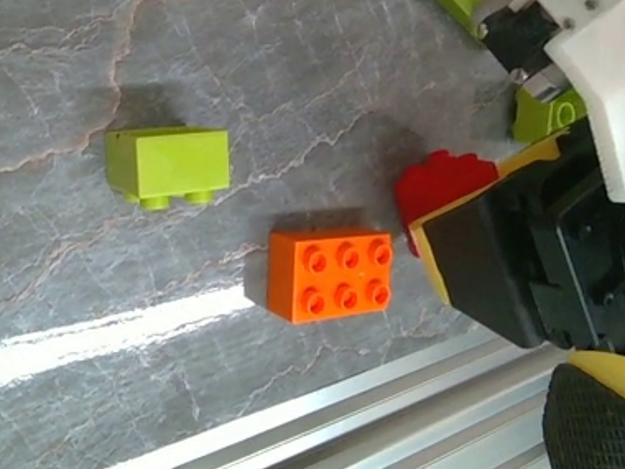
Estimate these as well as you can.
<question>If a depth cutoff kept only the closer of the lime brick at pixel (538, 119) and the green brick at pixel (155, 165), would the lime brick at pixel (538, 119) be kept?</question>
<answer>no</answer>
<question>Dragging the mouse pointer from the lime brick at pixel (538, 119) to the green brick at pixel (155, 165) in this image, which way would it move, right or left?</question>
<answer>left</answer>
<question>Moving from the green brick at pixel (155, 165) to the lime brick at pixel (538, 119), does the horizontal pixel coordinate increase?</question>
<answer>yes</answer>
